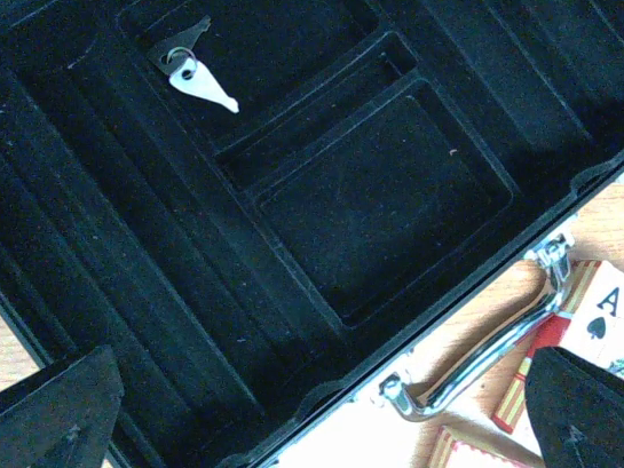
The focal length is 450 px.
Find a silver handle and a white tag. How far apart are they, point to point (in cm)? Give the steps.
Silver handle: pixel (551, 254), depth: about 19.3 cm
White tag: pixel (192, 79), depth: about 20.5 cm
Gap across the image: about 17.7 cm
Depth gap = 20.5 - 19.3 = 1.2 cm
Straight-line distance = sqrt(gap across the image^2 + depth gap^2) = sqrt(17.7^2 + 1.2^2) = 17.7 cm
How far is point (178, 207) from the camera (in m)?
0.20
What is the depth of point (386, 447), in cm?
20.5
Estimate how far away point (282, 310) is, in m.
0.20
